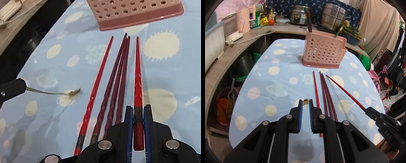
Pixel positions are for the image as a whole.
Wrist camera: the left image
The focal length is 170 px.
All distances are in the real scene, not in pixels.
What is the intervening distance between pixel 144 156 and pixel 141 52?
167 millimetres

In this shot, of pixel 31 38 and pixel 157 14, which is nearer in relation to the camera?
pixel 157 14

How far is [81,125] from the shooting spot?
0.801 feet

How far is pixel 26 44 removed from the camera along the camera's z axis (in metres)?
0.69

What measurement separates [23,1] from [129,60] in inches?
28.45

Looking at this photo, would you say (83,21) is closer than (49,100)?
No

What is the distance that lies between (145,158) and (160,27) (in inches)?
9.02

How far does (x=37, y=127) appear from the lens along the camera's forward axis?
0.925ft

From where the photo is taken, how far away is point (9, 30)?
0.51 meters

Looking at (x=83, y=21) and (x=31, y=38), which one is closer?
(x=83, y=21)

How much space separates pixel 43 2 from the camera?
0.57m

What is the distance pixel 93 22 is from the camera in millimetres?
412

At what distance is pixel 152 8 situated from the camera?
0.30 meters

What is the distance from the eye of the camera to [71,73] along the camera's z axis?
32.5 cm

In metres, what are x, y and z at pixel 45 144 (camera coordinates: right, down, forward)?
(-0.091, 0.099, 0.253)

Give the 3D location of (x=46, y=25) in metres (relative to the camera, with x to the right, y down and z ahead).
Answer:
(-0.272, -0.265, 0.782)

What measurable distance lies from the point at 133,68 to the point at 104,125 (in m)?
0.10
